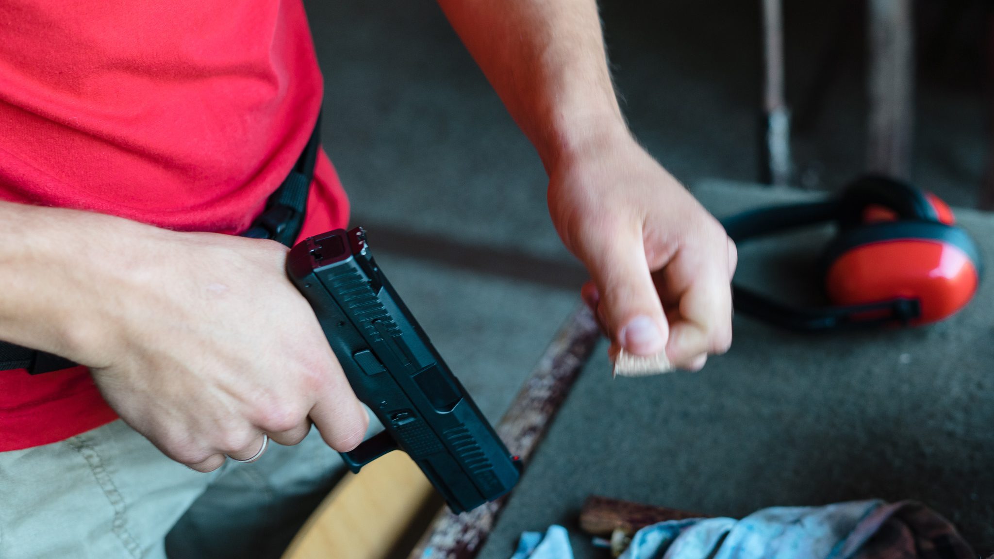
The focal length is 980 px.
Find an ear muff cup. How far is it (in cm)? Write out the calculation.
Position in the image: (903, 267)
Edge pixels: (822, 263), (981, 271)
Apparent size = √((981 - 822)² + (271 - 263)²) = 159 px
True size ≈ 11.2 cm
Depth = focal length · true size / apparent size = 980 · 11.2 / 159 = 69.0 cm
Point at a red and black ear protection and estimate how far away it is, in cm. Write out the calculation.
Position in the image: (871, 256)
Edge pixels: (736, 241), (978, 256)
Apparent size = √((978 - 736)² + (256 - 241)²) = 242 px
True size ≈ 17.4 cm
Depth = focal length · true size / apparent size = 980 · 17.4 / 242 = 70.5 cm
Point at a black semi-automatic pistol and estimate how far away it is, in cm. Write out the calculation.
Position in the image: (400, 373)
Edge pixels: (308, 238), (485, 501)
Apparent size = √((485 - 308)² + (501 - 238)²) = 317 px
True size ≈ 15.6 cm
Depth = focal length · true size / apparent size = 980 · 15.6 / 317 = 48.2 cm
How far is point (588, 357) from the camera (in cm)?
72.3
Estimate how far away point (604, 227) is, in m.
0.448
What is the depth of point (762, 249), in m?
0.816
